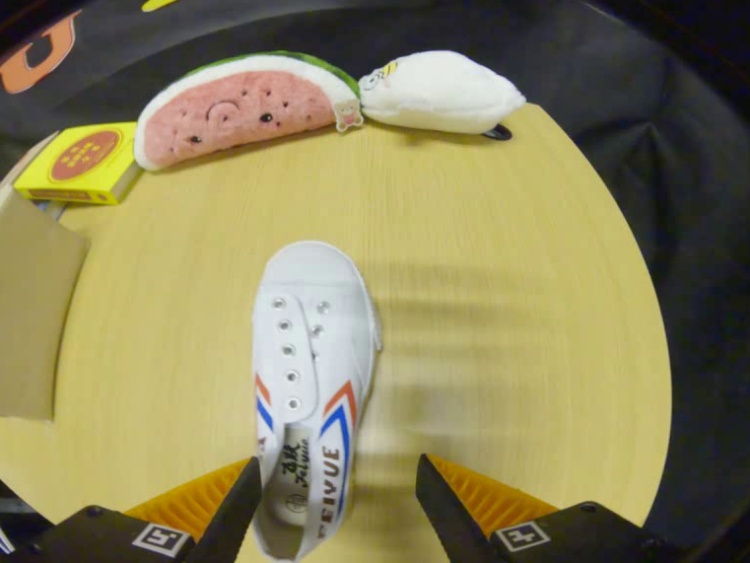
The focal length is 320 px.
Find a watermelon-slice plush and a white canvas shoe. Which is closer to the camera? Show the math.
Watermelon-slice plush: pixel (242, 106), depth ≈ 25.9 cm
White canvas shoe: pixel (309, 378), depth ≈ 18.4 cm
Compare the depths: 18.4 < 25.9
Answer: white canvas shoe
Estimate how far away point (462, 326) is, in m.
0.225
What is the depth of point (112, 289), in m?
0.285
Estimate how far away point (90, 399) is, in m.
0.238
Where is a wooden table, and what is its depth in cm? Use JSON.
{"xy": [513, 338], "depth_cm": 21.7}
